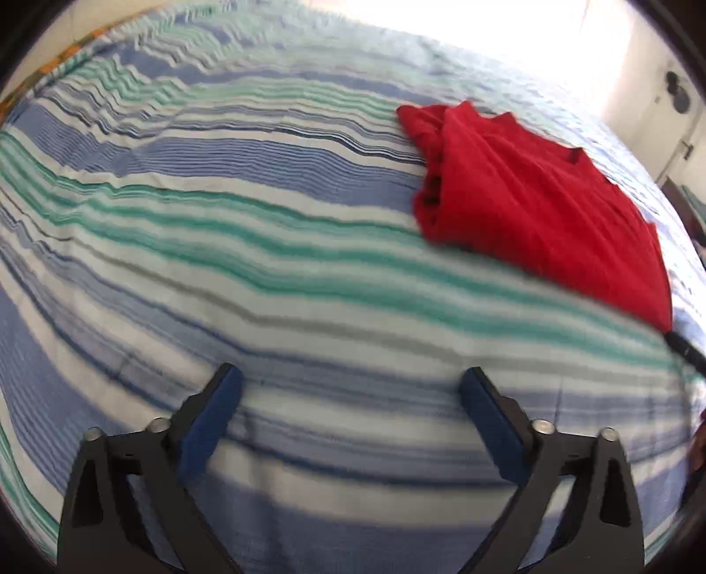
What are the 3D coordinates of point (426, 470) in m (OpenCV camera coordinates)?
(0.029, 0.067, 0.083)

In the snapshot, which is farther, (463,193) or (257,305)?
(463,193)

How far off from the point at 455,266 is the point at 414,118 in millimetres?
164

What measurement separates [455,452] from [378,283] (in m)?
0.081

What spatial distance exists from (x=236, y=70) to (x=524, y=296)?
44.9 centimetres

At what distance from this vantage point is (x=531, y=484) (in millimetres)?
41

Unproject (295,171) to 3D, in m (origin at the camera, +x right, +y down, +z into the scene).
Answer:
(-0.035, -0.079, 0.164)

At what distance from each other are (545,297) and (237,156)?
0.226 metres

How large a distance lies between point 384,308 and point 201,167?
16.3cm

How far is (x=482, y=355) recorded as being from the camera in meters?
0.111

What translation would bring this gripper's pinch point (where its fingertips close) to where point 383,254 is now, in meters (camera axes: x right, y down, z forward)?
(0.017, -0.054, 0.003)

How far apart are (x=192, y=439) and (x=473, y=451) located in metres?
0.101

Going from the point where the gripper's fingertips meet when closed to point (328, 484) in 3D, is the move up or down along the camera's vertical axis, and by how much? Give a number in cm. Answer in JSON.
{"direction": "down", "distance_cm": 3.2}

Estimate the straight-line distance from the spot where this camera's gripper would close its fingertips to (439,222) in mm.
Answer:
87

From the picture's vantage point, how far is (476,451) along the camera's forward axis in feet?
0.287

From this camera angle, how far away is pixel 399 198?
0.522 ft

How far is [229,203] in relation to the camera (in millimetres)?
144

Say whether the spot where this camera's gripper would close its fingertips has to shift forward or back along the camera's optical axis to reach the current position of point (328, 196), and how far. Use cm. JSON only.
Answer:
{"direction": "forward", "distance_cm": 2.3}

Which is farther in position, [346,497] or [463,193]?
[463,193]

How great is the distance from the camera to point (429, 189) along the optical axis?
0.509ft

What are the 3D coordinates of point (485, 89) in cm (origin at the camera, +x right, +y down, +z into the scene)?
(25.2, -37.5, 35.2)

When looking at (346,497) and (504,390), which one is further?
(504,390)

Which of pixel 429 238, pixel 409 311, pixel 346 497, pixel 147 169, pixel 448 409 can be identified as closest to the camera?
pixel 346 497

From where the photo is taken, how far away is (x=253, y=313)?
0.361 ft

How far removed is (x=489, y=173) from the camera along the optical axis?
0.155m

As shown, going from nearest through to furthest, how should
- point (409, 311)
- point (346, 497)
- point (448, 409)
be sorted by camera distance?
point (346, 497) < point (448, 409) < point (409, 311)

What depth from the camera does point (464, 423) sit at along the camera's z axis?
0.094 meters
